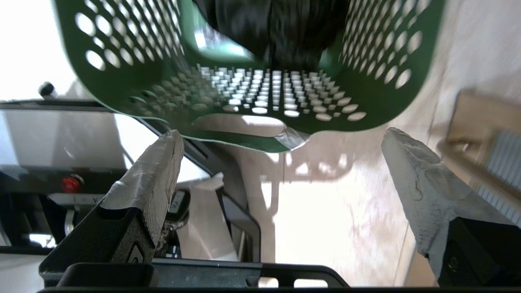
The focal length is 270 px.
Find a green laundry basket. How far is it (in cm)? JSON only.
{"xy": [167, 79], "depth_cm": 43.8}
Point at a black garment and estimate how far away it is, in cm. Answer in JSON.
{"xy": [285, 29], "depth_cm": 45.1}
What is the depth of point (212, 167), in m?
0.436
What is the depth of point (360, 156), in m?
0.600
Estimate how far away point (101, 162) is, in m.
0.419
